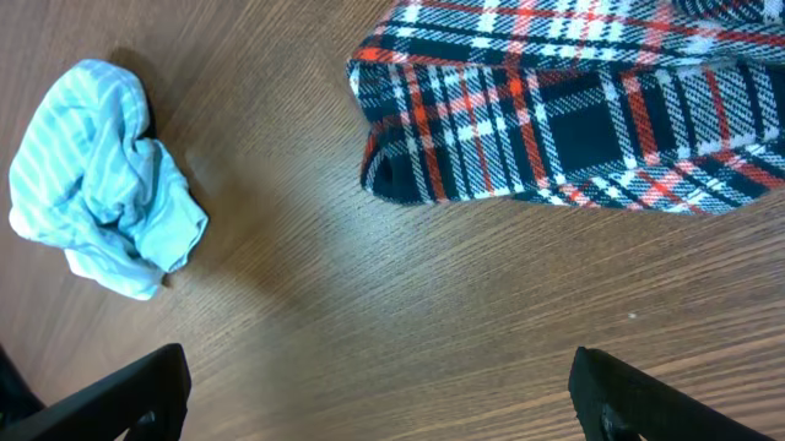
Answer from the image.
aim check on the striped cloth at (582, 103), tolerance 4 centimeters
[1] No
[2] Yes
[1] No
Along the approach direction, how far is the pale-blue garment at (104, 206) past the fingertips?
[1] 29.4 centimeters
[2] 11.2 centimeters
[3] 18.1 centimeters
[3] 18.1 centimeters
Which way is the pale-blue garment from the fingertips, left or right, and how far?
[1] 20.0 centimeters right
[2] 20.0 centimeters left
[2] 20.0 centimeters left
